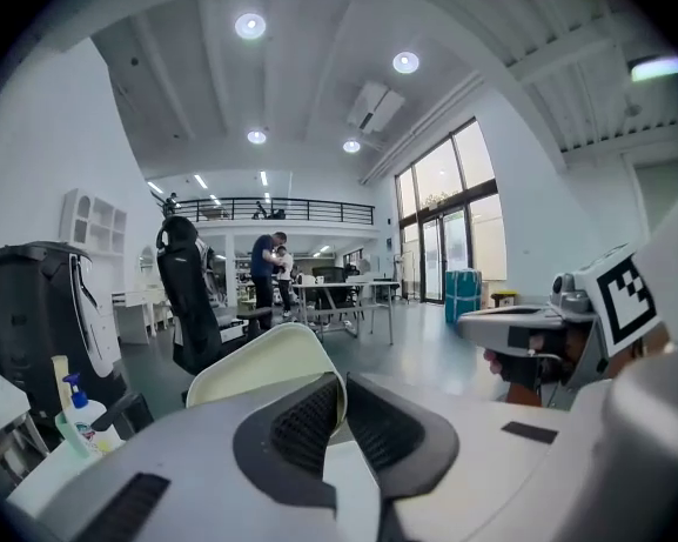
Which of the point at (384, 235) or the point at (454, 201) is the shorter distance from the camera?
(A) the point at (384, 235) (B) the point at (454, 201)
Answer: (B)
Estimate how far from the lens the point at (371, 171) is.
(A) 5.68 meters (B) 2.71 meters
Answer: (A)
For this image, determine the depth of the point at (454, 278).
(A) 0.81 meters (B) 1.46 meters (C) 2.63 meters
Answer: (C)
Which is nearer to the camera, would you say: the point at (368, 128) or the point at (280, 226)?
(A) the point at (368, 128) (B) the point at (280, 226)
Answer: (A)
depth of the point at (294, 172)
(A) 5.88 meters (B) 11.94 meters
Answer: (A)
